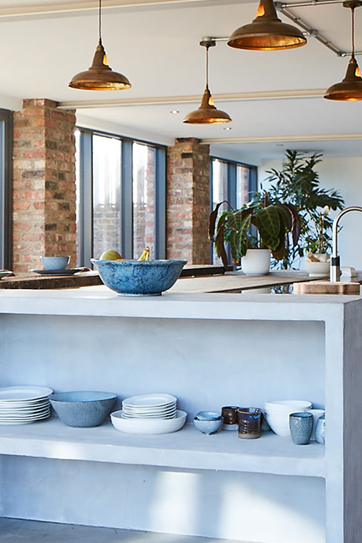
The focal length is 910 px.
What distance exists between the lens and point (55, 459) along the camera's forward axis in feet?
10.9

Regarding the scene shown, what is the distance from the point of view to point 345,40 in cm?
629

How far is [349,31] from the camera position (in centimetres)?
599

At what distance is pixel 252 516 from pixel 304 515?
0.18 meters

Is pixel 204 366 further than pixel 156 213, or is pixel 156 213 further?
pixel 156 213

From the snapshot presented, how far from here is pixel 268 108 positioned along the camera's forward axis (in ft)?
30.3

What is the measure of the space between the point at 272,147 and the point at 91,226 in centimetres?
415

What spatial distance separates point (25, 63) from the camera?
6928 mm

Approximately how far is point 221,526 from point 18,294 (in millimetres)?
1094

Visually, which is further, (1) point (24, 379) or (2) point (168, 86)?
(2) point (168, 86)

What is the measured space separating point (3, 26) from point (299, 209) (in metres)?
7.99

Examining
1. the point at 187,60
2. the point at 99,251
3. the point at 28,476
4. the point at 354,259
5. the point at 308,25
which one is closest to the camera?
the point at 28,476

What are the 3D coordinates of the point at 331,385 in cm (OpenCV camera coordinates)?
(44, 34, 268)

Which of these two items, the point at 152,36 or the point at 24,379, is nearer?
the point at 24,379

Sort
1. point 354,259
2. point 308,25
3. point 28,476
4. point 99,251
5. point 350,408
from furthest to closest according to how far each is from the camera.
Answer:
point 354,259
point 99,251
point 308,25
point 28,476
point 350,408

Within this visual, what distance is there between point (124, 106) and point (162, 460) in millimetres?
6527

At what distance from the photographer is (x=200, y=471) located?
323 cm

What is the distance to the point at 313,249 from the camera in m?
12.9

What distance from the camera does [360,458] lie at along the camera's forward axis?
290cm

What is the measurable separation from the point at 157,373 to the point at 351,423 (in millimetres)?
828

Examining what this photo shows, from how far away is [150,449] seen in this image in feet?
9.29

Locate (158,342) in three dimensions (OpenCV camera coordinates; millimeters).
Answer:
(-83, 261, 3330)

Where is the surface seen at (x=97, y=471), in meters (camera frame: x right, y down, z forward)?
(-0.31, 0.74, 3.37)
